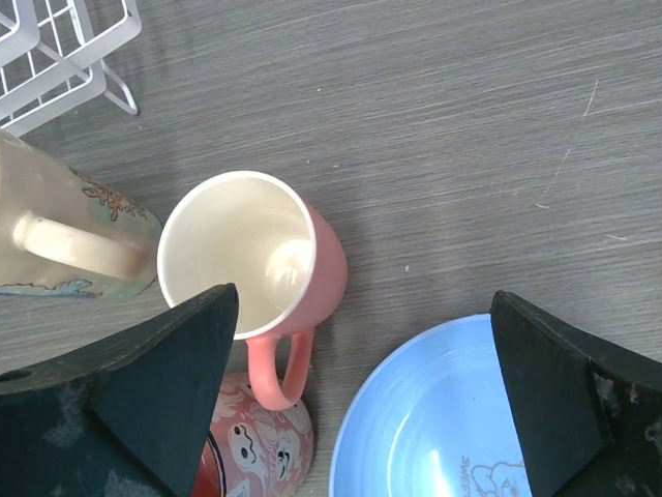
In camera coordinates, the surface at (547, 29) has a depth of 30 centimeters.
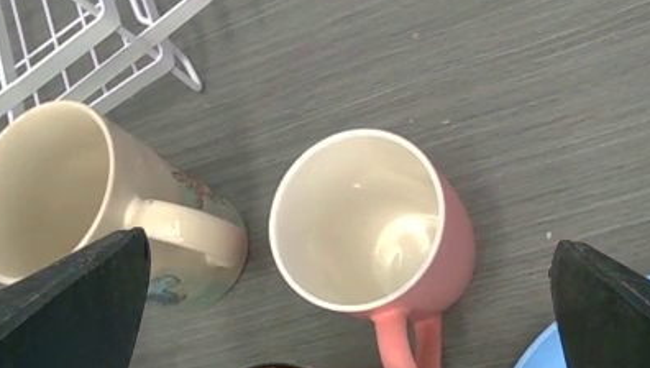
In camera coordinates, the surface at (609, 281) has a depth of 12 centimeters.
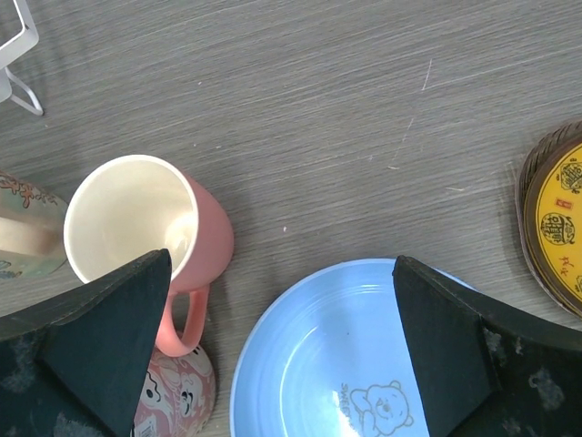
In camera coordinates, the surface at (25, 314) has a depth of 9 centimeters.
